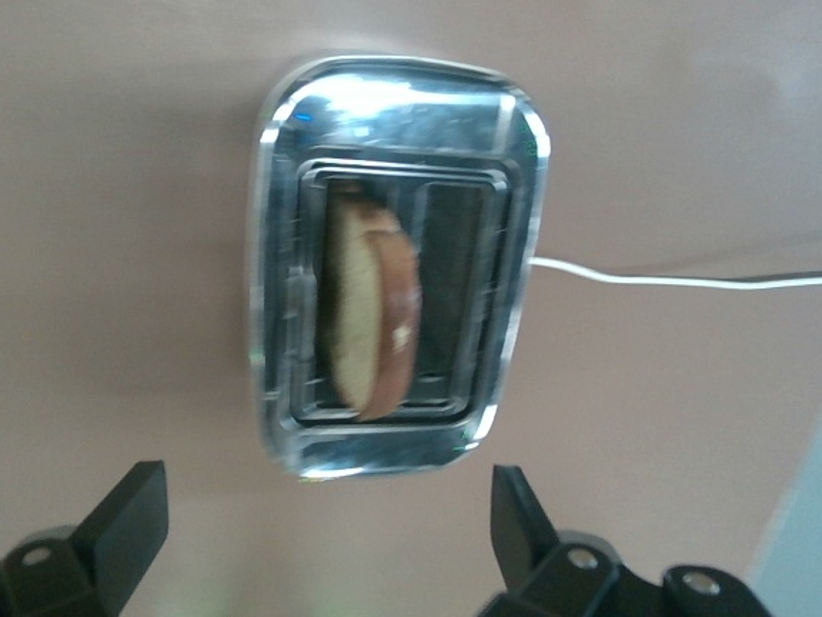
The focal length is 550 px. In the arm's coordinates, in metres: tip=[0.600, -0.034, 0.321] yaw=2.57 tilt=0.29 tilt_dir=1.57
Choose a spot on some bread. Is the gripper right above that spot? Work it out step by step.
Bread: at (370, 260)
Where the gripper would land: (304, 290)
Error right in the image ≈ 0.030 m
Error up in the image ≈ 0.030 m
Image right, in the arm's axes = (cos(yaw), sin(yaw)) = (cos(2.57), sin(2.57)) = (-0.841, 0.541)
Image up, in the arm's axes = (-sin(yaw), cos(yaw)) = (-0.541, -0.841)
Move = error right × image right + error up × image up = 0.030 × (-0.841, 0.541) + 0.030 × (-0.541, -0.841) = (-0.041, -0.009) m
Goal = tip + move = (0.600, -0.034) + (-0.041, -0.009) = (0.559, -0.043) m
Length of the move = √((-0.041)² + (-0.009)²) = 0.042 m
Lined up (within 0.02 m)? 0.042 ≥ 0.02, so no
